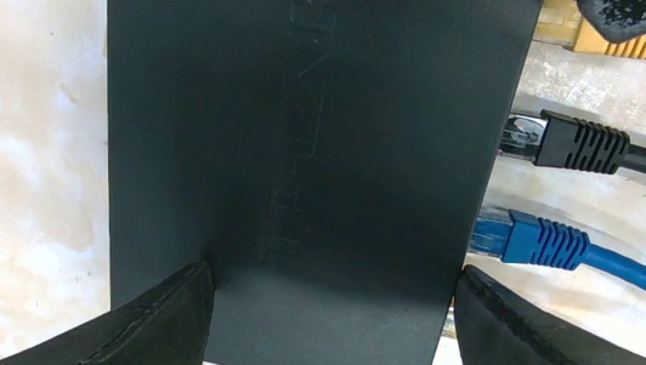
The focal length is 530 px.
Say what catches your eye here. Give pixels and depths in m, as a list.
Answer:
- TP-LINK switch [315, 126]: 0.130 m
- blue plug [528, 239]: 0.143 m

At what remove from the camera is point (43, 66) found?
162mm

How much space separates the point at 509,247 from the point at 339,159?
0.178ft

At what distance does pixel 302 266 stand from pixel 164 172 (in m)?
0.045

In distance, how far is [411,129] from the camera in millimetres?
127

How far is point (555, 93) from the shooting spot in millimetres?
145

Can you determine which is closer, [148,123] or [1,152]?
[148,123]

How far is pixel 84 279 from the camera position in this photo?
189 mm

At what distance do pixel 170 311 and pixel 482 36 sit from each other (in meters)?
0.091

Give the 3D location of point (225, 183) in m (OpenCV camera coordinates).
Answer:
(-0.026, 0.000, 0.139)

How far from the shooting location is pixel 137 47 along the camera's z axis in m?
0.130

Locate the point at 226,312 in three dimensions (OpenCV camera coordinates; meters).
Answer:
(-0.028, 0.038, 0.153)

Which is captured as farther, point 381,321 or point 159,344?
point 381,321

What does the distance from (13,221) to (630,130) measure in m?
0.200

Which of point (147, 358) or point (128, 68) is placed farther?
point (128, 68)

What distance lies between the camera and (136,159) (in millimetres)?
140

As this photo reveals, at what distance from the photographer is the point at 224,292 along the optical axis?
15.1 cm

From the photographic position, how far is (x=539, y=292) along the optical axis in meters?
0.166
